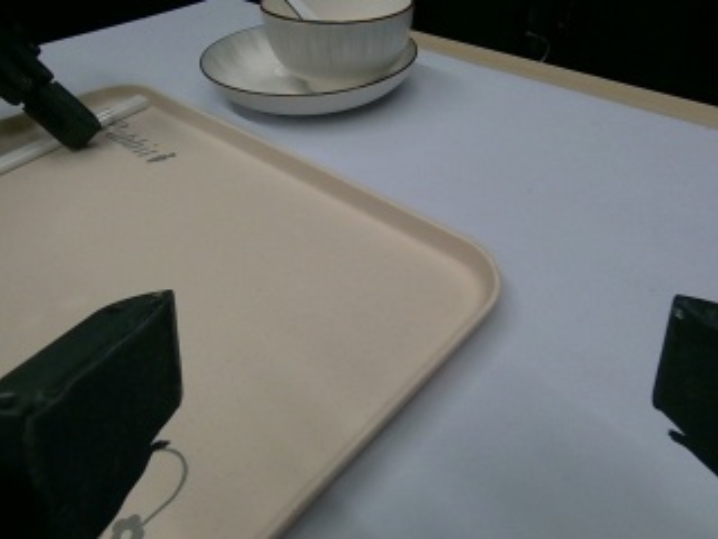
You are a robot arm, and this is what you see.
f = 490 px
**Question:** Checking: how far is the spot at (541, 165) from my camera right now? Tell me briefly.
**Answer:** About 12 inches.

**Question:** Checking: how far is the spot at (674, 385) from my camera right now? Tell me briefly.
**Answer:** About 3 inches.

**Question:** Checking: how far is the spot at (324, 68) from my camera right now? Tell me briefly.
**Answer:** About 14 inches.

**Question:** Checking: how far is the spot at (672, 236) from my camera right now? Tell me briefly.
**Answer:** About 10 inches.

**Question:** Checking: how far is the spot at (196, 165) from my camera right now? Tell me briefly.
**Answer:** About 13 inches.

**Question:** Checking: how far is the spot at (34, 281) from my camera right now? Tell me briefly.
**Answer:** About 10 inches.

**Question:** What distance separates the spot at (391, 158) from the camera? Tell me briefly.
**Answer:** Looks like 13 inches.

